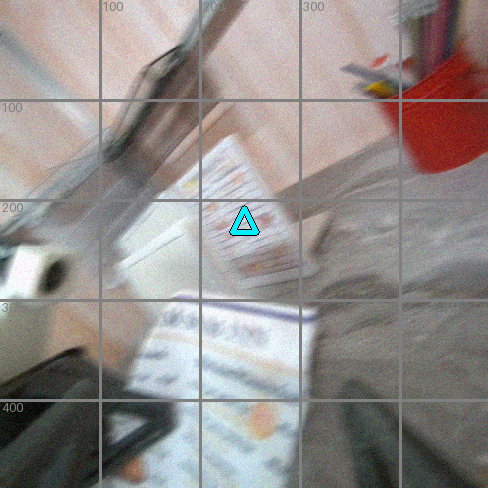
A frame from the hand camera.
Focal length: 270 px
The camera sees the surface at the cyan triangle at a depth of 16.3 inches.
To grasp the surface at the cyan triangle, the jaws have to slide right.
